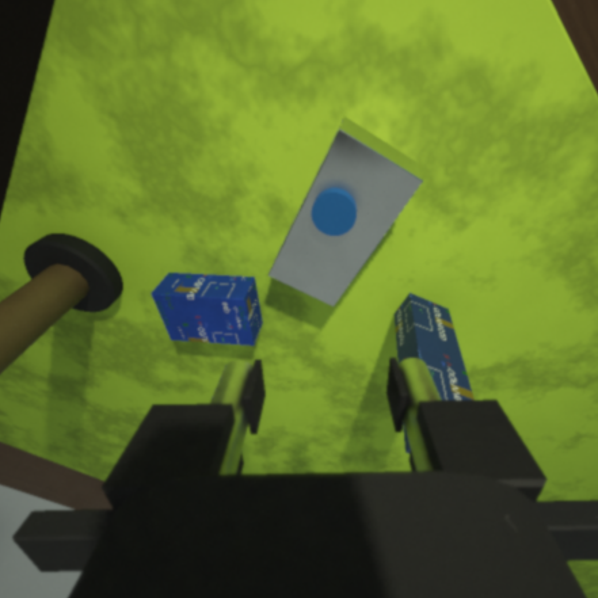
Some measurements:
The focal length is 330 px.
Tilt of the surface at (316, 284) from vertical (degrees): 90
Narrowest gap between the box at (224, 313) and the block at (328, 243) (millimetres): 44
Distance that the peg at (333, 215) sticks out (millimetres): 9
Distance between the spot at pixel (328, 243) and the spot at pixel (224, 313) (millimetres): 137
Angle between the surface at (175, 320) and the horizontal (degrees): 0
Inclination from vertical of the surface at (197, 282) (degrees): 0
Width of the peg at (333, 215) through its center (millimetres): 33
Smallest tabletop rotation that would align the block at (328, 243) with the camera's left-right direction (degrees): 66
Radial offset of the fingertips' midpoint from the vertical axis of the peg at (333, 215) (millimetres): 11
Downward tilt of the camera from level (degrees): 51
